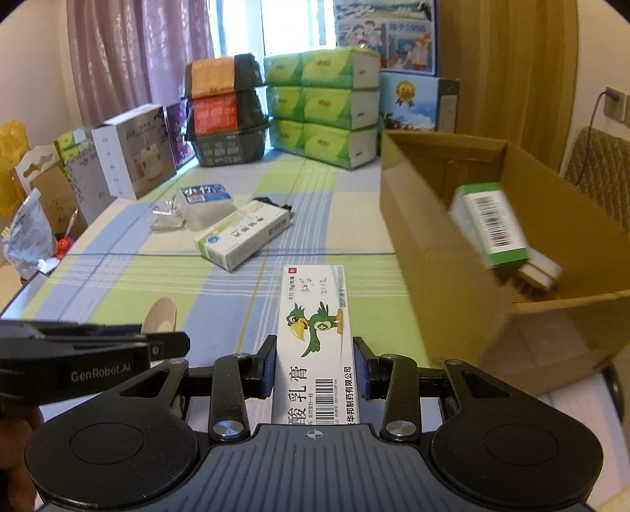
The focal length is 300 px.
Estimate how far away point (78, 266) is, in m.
0.388
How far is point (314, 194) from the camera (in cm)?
50.2
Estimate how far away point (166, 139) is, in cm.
56.7
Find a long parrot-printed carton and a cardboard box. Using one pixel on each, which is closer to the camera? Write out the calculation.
Long parrot-printed carton: pixel (315, 381), depth ≈ 11.7 cm
Cardboard box: pixel (132, 143), depth ≈ 48.6 cm
Comparison: 11.7 < 48.6
Closer to the camera: long parrot-printed carton
